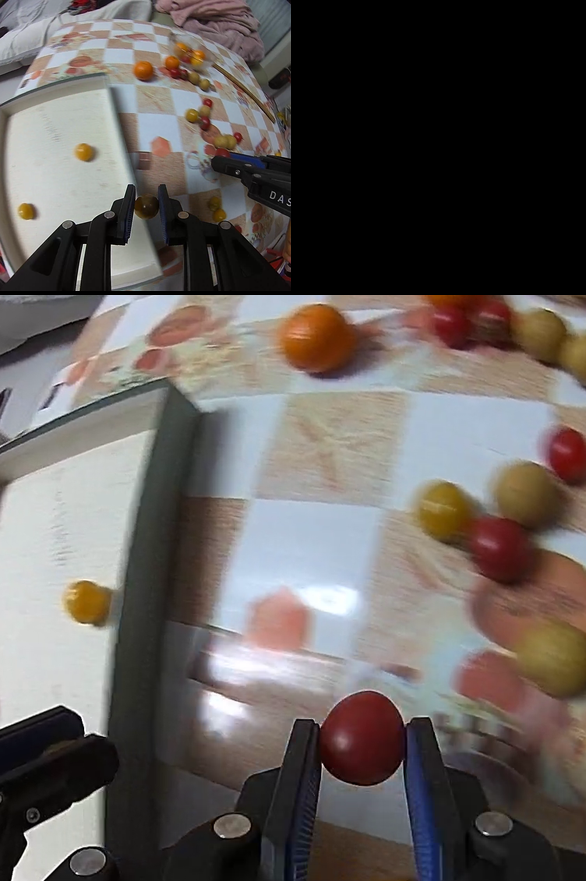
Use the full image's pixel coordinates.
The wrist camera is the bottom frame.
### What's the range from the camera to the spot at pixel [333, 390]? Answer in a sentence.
I'd estimate 228 mm.

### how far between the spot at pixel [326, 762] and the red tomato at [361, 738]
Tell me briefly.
12 mm or so.

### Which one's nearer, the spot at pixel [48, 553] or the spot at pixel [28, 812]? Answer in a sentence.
The spot at pixel [28, 812] is nearer the lens.

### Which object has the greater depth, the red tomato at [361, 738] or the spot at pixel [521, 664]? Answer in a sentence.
That's the spot at pixel [521, 664].

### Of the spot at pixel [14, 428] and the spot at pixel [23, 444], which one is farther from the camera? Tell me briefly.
the spot at pixel [14, 428]

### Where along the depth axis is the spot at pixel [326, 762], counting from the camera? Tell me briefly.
Somewhere near 114 mm.

